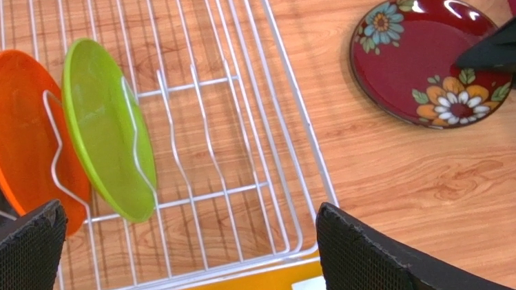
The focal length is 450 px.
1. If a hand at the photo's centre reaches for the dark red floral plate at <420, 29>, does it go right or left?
Right.
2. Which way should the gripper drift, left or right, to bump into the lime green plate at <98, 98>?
Left.
